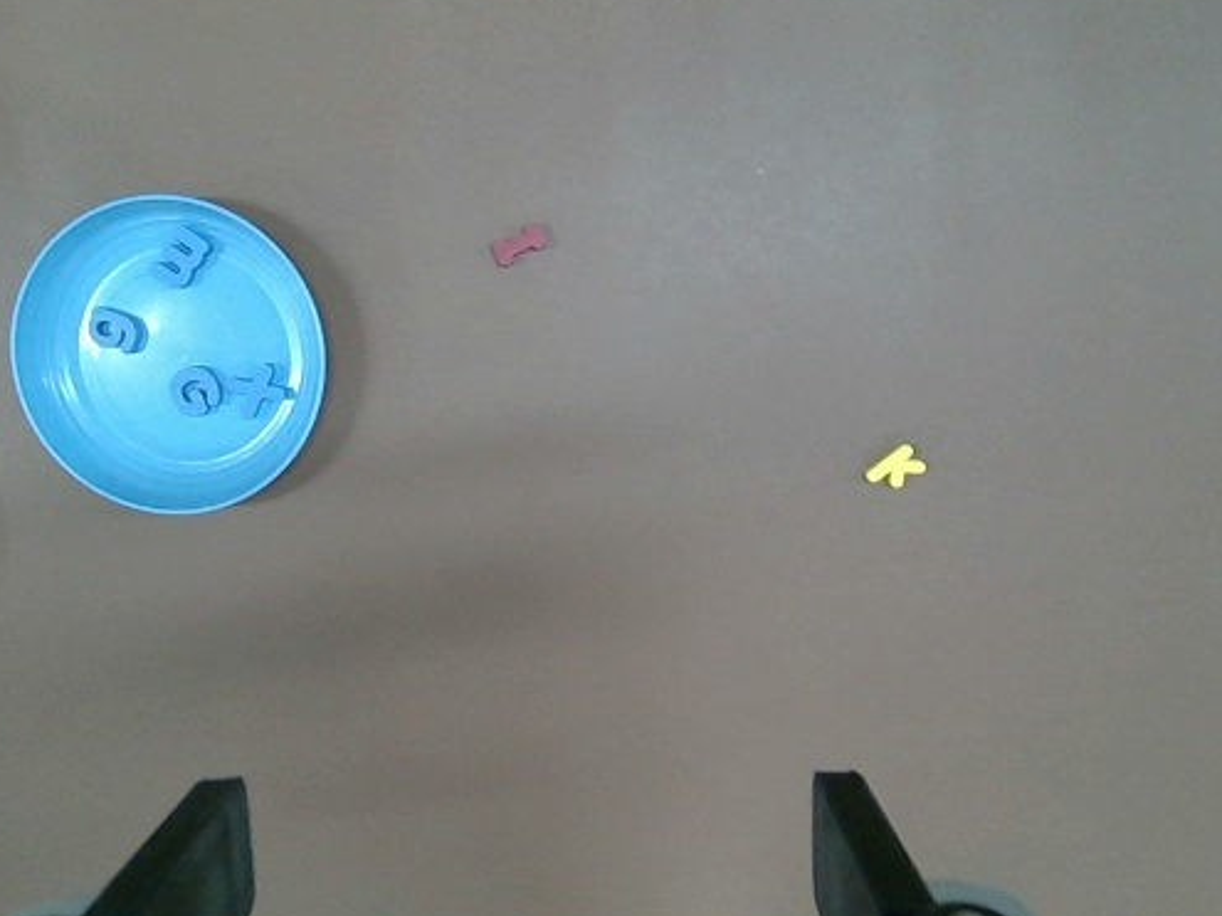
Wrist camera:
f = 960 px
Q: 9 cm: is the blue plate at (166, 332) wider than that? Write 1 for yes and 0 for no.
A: 1
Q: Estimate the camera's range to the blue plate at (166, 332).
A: 60.5 cm
